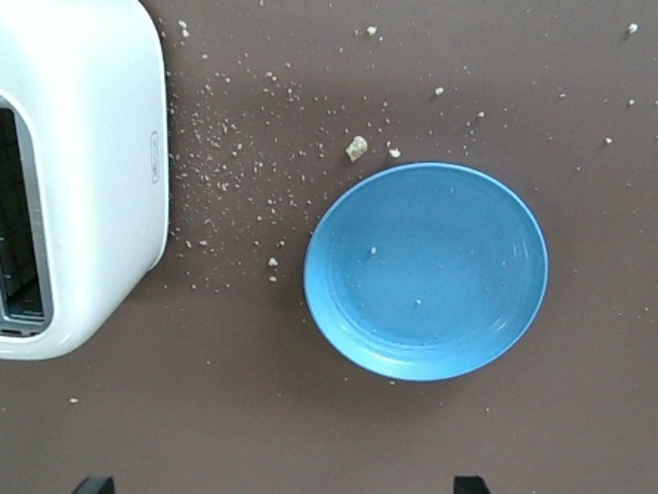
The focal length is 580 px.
Give a pixel on the blue plate, and its distance along the optical axis in metres.
Answer: (426, 272), 0.49 m
Depth ordering question: the spot at (516, 332) in front of the toaster relative to the camera?
Answer: nope
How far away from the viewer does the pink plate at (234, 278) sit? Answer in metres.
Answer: No pink plate in view, so I can't say.
